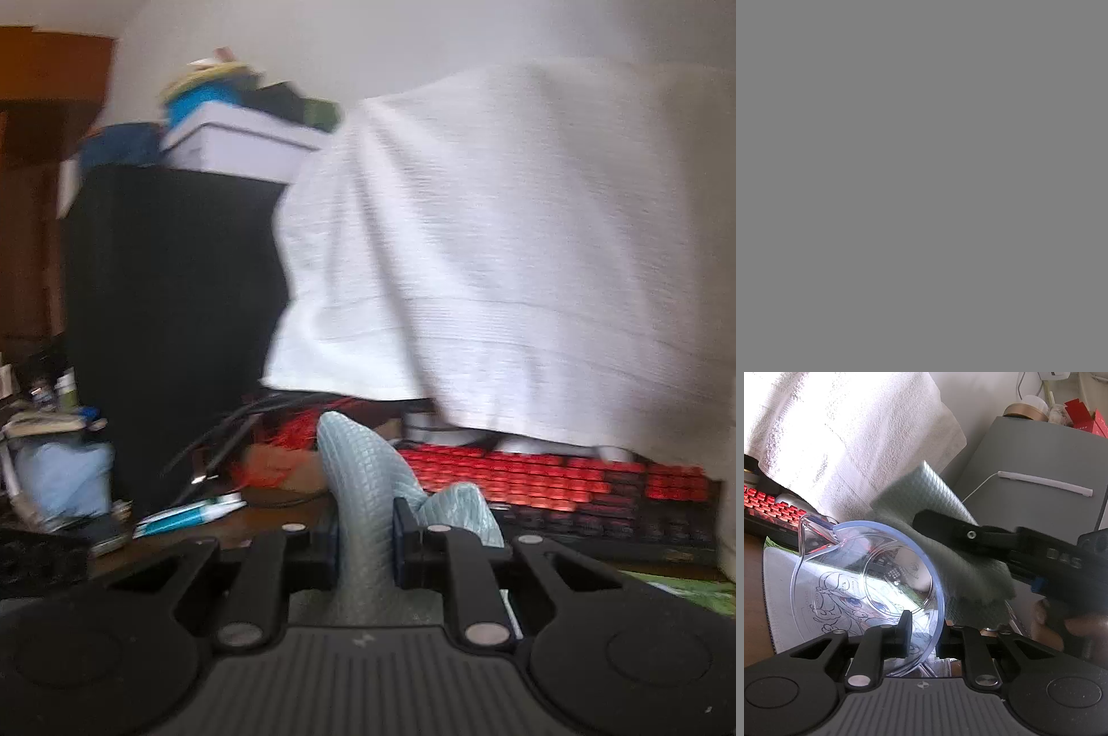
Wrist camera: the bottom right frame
Query: quick check: the spot at (784, 706) or the spot at (773, 605) closer to cam?
Result: The spot at (784, 706)
Query: Along the viewing direction, how far away is the grey cloth seen at (947, 549) (cm)?
Result: Approx. 13.4 cm
Query: What distance separates the spot at (906, 425) from the grey cloth seen at (947, 549) (cm)?
Result: Approx. 40.8 cm
Query: What's the camera depth reading for the spot at (786, 545) (cm)?
Result: Approx. 22.9 cm
Query: Along the viewing direction, how far away is the spot at (1007, 673) (cm)?
Result: Approx. 7.1 cm
Query: Find the distance between the spot at (977, 694) and the spot at (786, 545). Answer in cm.
Result: Approx. 26.6 cm
Query: Please tell me the depth of the spot at (826, 622) as seen from the camera. Answer in cm.
Result: Approx. 13.3 cm
Query: From this vantage point, how far off is the spot at (977, 694) (cm)?
Result: Approx. 5.1 cm
